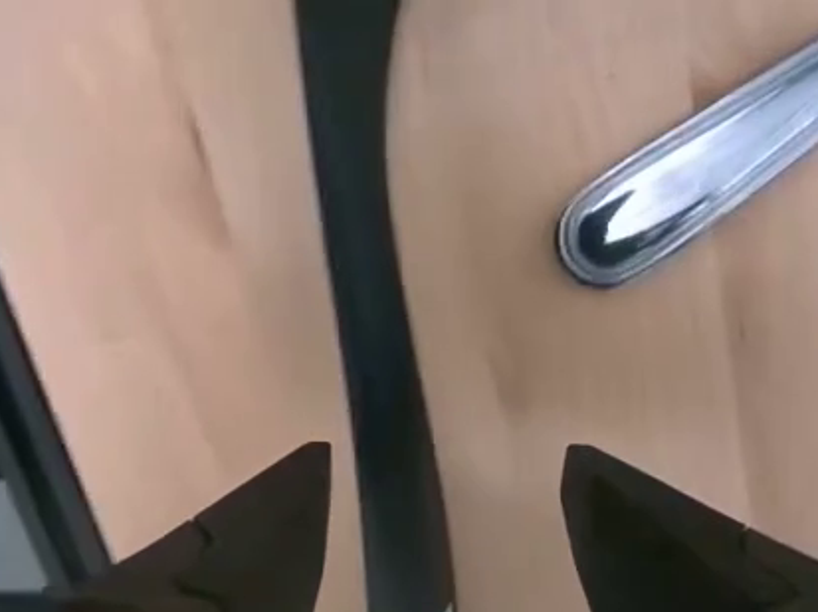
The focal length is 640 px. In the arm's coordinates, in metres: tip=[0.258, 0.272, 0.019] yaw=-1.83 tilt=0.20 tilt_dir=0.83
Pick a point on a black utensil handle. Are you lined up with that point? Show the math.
Black utensil handle: pixel (373, 397)
Where the gripper would land: (471, 409)
Offset right in the image ~ -0.018 m
Offset up in the image ~ 0.007 m
Image right, in the arm's axes = (cos(yaw), sin(yaw)) = (cos(-1.83), sin(-1.83)) = (-0.256, -0.967)
Image up, in the arm's axes = (-sin(yaw), cos(yaw)) = (0.967, -0.256)
Move = offset right * image right + offset up * image up = -0.018 * (-0.256, -0.967) + 0.007 * (0.967, -0.256) = (0.011, 0.016) m
Target = tip + move = (0.258, 0.272) + (0.011, 0.016) = (0.269, 0.288) m
Distance to move = sqrt(0.011**2 + 0.016**2) = 0.019 m
Lined up (within 0.02 m)? 0.019 < 0.02, so yes
